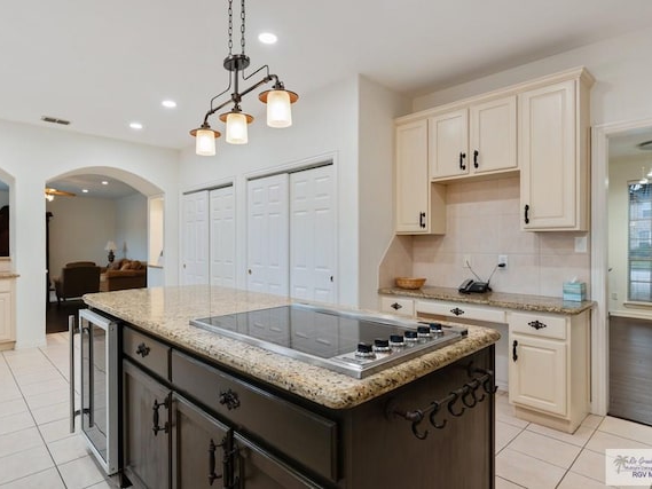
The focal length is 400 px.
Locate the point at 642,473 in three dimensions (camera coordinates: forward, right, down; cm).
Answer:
(220, 175, 127)

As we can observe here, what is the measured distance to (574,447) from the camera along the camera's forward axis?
2487mm

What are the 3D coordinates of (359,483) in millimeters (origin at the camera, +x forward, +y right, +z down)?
(985, 82, 594)

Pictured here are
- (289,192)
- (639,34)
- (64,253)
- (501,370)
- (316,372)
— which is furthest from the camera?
(64,253)

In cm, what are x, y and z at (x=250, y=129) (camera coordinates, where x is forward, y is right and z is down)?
(462, -88, -133)

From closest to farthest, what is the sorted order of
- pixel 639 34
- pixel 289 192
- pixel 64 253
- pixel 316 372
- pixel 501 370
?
1. pixel 316 372
2. pixel 639 34
3. pixel 501 370
4. pixel 289 192
5. pixel 64 253

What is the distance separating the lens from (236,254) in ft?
15.9

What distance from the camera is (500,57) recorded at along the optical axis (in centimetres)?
317

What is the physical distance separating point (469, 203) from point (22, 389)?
4282mm

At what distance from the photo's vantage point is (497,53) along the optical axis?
10.2 ft

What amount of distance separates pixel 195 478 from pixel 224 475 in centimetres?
27

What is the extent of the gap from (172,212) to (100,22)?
3.61m

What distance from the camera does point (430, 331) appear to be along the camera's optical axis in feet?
4.54

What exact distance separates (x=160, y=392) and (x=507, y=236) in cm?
291

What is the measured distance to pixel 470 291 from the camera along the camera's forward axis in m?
3.39

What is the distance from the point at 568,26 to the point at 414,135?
1.34 m

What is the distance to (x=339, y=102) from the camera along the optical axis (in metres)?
3.61

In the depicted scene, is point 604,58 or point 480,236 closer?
point 604,58

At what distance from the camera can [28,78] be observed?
137 inches

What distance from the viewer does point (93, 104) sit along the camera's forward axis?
4.13 m

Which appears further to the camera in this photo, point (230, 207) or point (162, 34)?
point (230, 207)

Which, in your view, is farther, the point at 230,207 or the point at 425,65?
the point at 230,207

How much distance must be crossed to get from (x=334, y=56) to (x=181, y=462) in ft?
9.53
